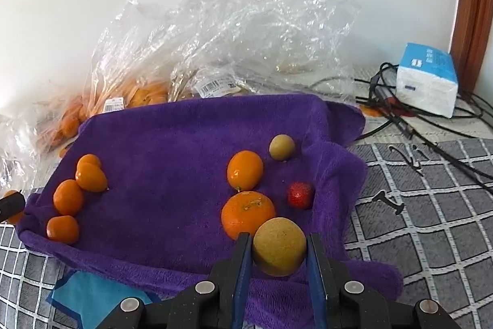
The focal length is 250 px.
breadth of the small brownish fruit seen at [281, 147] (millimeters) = 24
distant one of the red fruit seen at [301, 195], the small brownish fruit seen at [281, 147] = small brownish fruit
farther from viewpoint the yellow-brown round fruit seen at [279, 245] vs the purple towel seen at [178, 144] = purple towel
